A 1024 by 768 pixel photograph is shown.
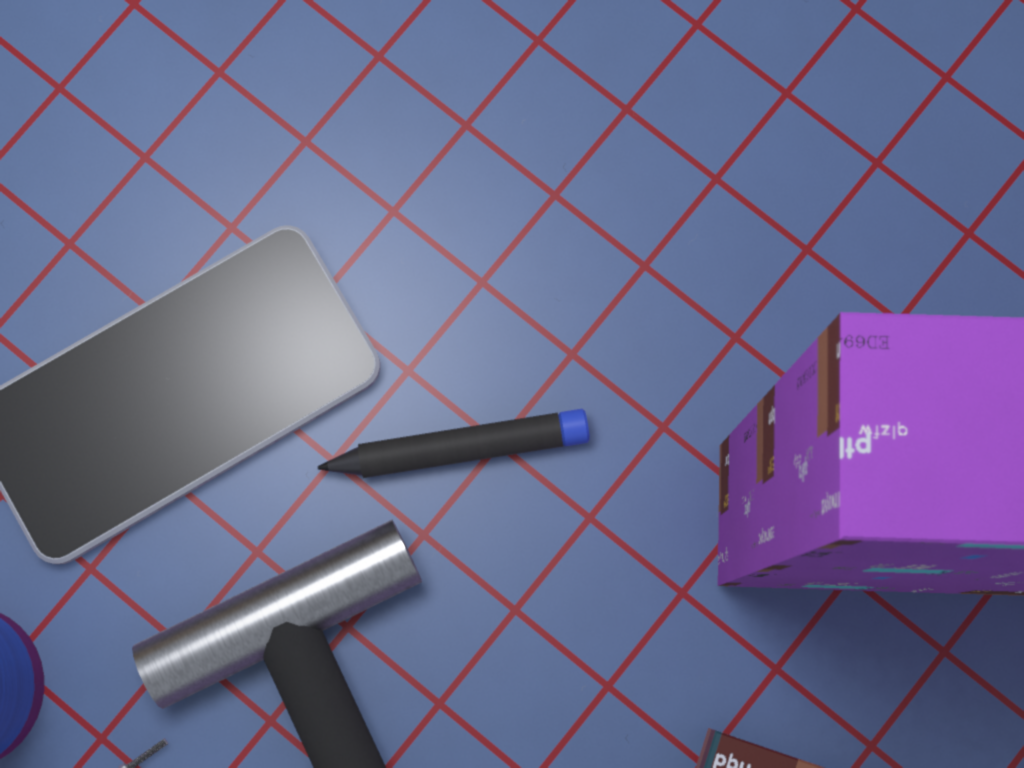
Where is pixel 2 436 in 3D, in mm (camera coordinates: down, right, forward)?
(21, -201, 700)

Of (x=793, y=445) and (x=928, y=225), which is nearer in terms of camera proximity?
(x=793, y=445)

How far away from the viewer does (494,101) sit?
0.728 metres

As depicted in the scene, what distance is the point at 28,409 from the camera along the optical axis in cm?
70.1

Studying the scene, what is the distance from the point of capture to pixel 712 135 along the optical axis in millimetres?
725

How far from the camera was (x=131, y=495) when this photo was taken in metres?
0.696

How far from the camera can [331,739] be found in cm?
66.4

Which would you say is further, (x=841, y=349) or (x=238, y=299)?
(x=238, y=299)

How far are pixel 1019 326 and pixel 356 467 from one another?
12.71 inches

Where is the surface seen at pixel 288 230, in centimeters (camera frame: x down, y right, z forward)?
(-6.2, -9.0, 71.2)

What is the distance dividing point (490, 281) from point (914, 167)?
179mm

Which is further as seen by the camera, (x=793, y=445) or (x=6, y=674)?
(x=6, y=674)

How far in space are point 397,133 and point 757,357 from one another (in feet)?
0.566

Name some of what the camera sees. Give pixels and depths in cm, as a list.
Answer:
- hammer (289,642): 67.0 cm
- phone (177,393): 70.2 cm

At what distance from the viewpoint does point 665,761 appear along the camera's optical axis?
687 mm

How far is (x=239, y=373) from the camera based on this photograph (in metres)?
0.703

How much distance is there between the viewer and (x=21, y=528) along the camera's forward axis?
0.702 m

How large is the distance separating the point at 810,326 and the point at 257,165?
0.234 metres
